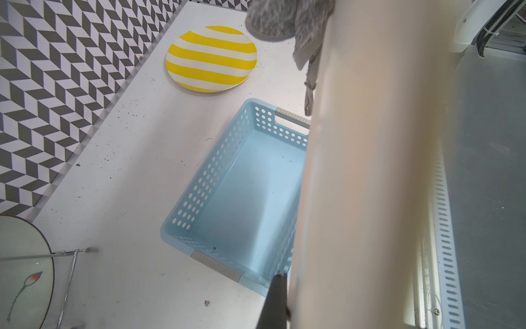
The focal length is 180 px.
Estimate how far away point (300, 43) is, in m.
0.080
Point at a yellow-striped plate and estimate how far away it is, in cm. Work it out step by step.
Pixel: (212, 56)
Edge pixels: (165, 59), (256, 59)
Size in the image = 256 - 165 = 91 px
Actual size ≈ 26.1 cm
Depth = focal length × actual size / size in the image = 180 × 26.1 / 91 = 51.6 cm
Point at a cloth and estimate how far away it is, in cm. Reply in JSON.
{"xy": [278, 19], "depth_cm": 8.0}
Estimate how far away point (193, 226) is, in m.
0.368
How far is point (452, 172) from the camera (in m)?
0.414
